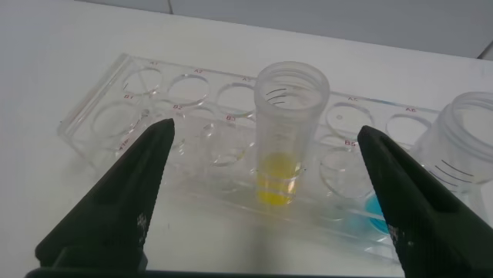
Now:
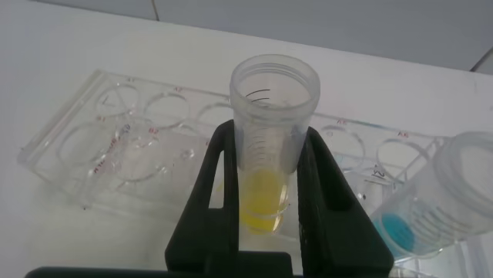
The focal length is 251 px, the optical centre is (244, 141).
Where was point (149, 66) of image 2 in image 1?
[170, 50]
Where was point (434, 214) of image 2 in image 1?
[436, 164]
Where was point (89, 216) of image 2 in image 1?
hidden
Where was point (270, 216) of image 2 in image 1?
[286, 180]
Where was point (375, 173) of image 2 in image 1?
hidden
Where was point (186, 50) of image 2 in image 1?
[205, 35]
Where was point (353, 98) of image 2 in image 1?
[365, 80]
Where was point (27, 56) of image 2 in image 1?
[58, 41]
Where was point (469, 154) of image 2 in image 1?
[469, 109]
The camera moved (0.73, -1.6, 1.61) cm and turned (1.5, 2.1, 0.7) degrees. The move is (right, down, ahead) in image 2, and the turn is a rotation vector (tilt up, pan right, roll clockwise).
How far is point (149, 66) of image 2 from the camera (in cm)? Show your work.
In image 1: (170, 50)
Lens distortion: small
Corrected for the turn = (170, 50) rotated by (-1.5, -2.1, -0.7) degrees = (160, 57)
Shift in x = 160 - 149 = 11 px
Pixels from centre = 160 - 244 = -84 px
Depth = (focal length * move right - pixels from centre * move ahead) / shift = (251 * 0.73 - (-84) * 1.61) / 11 = (183.23 - (-135.24)) / 11 = 318.47 / 11 = 29.0 cm
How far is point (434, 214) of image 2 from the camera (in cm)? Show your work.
In image 1: (436, 164)
Lens distortion: small
Corrected for the turn = (436, 164) rotated by (-1.5, -2.1, -0.7) degrees = (423, 168)
Shift in y = 168 - 214 = -46 px
Pixels from centre = 168 - 141 = 27 px
Depth = (focal length * move down - pixels from centre * move ahead) / shift = (251 * (-1.6) - 27 * 1.61) / (-46) = (-401.6 - 43.47) / (-46) = -445.07 / (-46) = 9.7 cm
